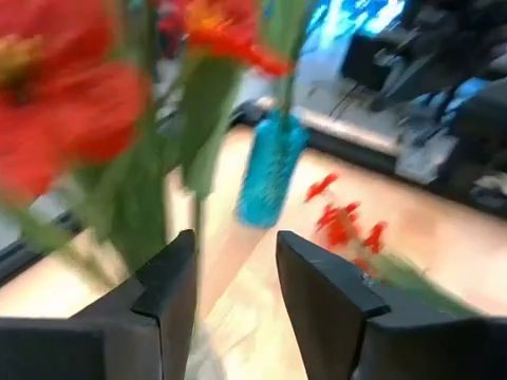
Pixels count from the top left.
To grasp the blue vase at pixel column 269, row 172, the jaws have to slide right.
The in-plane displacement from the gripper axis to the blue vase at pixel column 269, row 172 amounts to 0.057 meters to the right and 0.047 meters down.
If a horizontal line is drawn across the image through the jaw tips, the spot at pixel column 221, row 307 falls below it.
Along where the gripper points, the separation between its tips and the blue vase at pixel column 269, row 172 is 0.252 meters.
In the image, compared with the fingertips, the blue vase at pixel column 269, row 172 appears higher.
